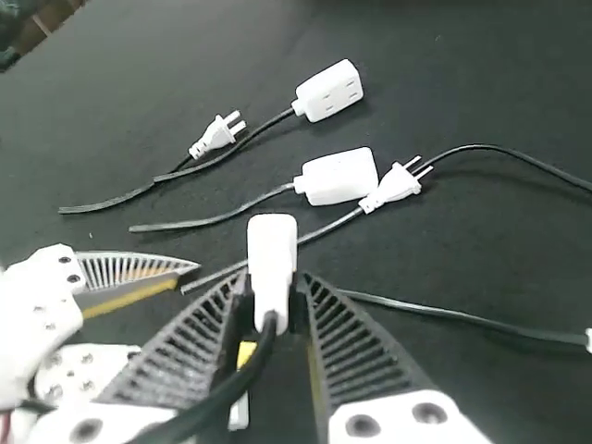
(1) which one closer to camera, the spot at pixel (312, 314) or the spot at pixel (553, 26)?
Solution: spot at pixel (312, 314)
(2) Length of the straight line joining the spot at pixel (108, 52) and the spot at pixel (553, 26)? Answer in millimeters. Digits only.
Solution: 453
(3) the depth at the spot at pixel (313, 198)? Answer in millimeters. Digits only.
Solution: 277
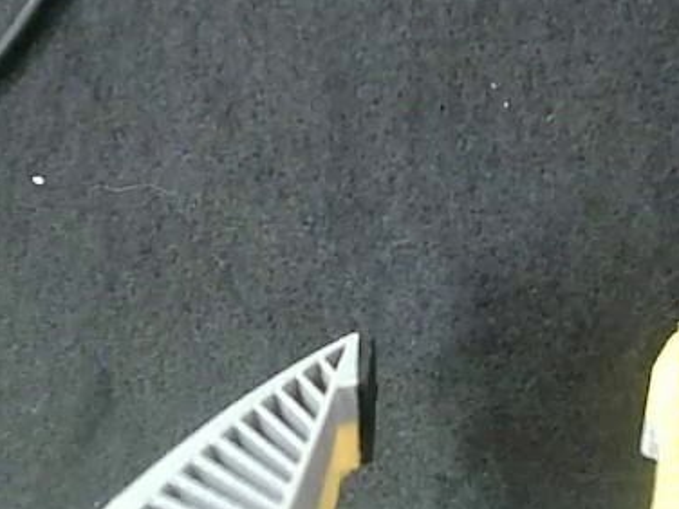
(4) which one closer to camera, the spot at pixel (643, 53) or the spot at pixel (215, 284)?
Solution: spot at pixel (643, 53)
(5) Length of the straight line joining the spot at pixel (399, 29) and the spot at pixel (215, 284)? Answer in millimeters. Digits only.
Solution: 60
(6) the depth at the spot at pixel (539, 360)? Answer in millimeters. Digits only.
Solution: 136
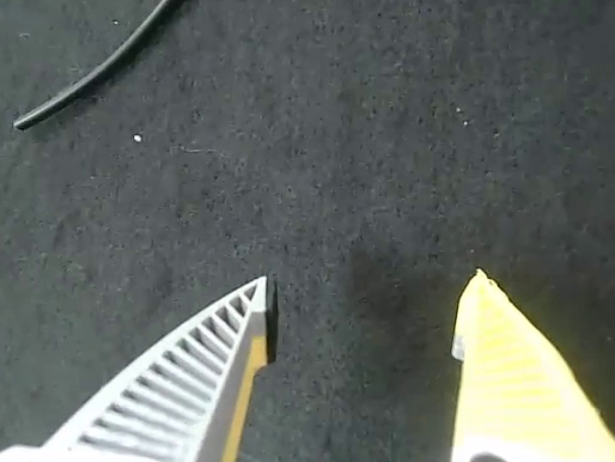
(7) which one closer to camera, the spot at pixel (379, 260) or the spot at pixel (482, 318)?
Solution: spot at pixel (482, 318)
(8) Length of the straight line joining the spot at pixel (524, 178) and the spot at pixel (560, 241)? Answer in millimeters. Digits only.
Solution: 17
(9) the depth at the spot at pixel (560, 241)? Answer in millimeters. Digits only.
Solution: 131
